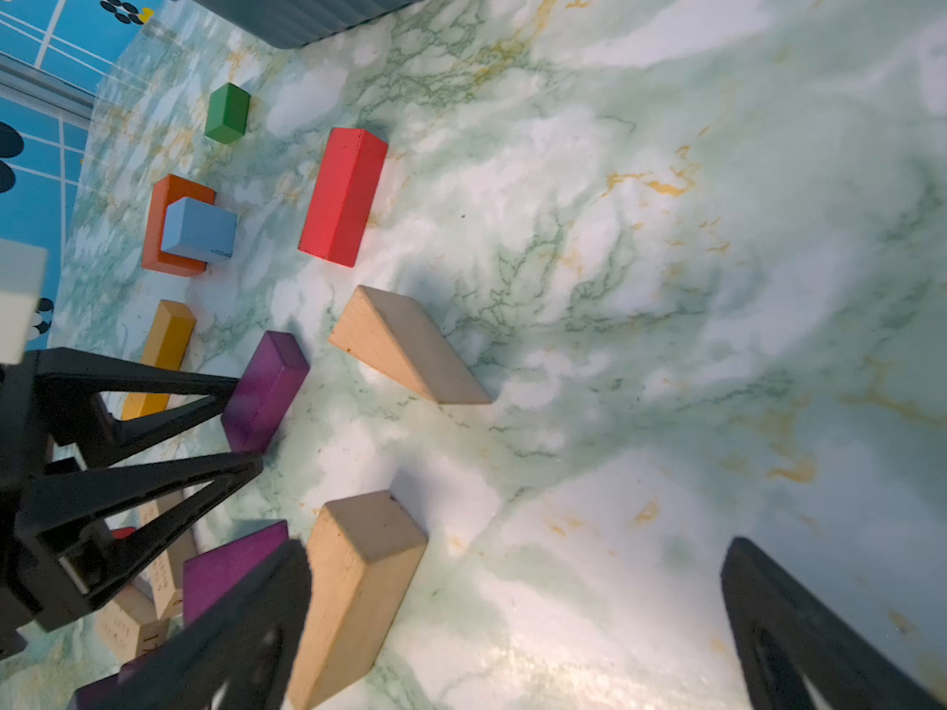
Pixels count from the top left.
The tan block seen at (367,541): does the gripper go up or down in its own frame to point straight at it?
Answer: down
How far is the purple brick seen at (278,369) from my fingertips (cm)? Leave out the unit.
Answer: 16.2
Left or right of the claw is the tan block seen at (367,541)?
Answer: left
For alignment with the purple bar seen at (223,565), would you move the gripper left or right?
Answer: left
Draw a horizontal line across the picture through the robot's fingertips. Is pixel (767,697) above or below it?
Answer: below
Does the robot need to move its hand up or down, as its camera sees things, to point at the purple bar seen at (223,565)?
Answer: down
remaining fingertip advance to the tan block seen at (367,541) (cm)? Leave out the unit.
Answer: 3.5
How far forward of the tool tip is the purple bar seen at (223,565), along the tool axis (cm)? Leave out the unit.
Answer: 7.0
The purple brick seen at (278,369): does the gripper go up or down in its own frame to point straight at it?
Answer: down
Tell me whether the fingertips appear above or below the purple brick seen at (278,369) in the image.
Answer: below
